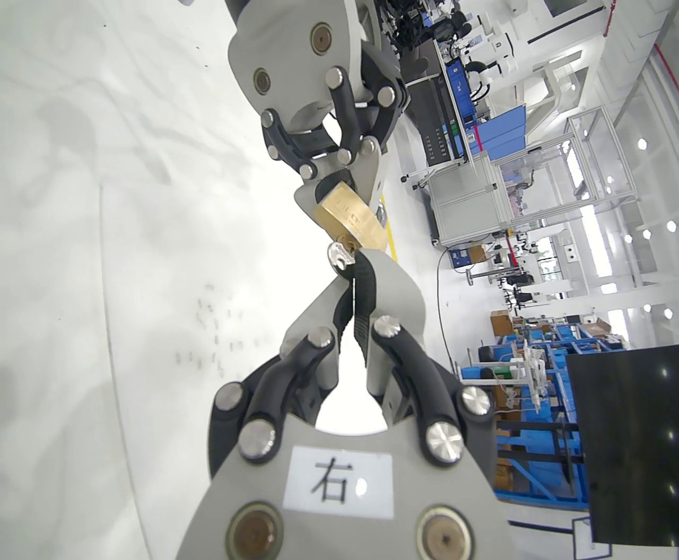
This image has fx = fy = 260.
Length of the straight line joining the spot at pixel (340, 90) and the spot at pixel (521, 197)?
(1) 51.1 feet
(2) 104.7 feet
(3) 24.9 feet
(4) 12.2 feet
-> (4) 12.2 feet
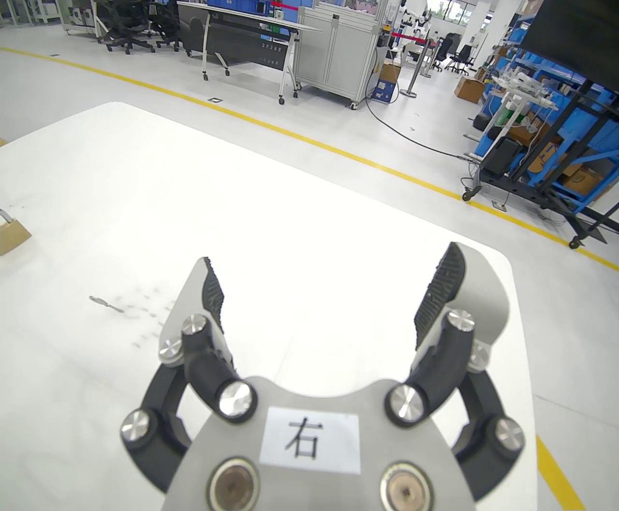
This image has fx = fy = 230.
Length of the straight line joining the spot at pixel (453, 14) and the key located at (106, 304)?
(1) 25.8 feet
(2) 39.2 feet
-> (1) 25.8 feet
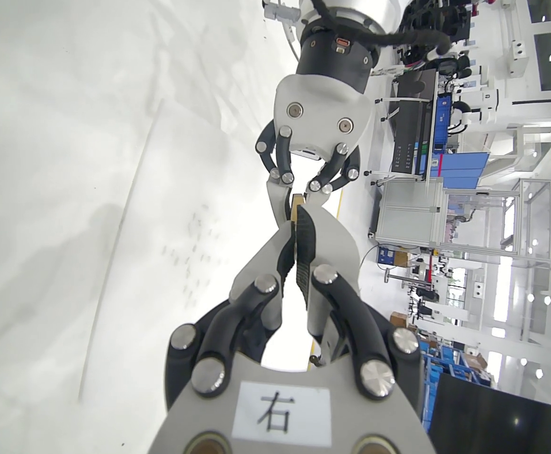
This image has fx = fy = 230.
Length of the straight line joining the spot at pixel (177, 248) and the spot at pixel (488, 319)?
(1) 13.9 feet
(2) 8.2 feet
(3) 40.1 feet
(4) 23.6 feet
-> (4) 23.6 feet
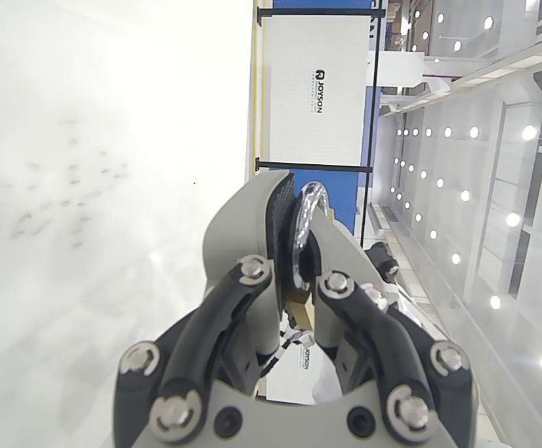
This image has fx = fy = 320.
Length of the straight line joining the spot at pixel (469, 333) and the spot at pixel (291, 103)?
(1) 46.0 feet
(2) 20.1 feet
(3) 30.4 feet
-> (3) 30.4 feet
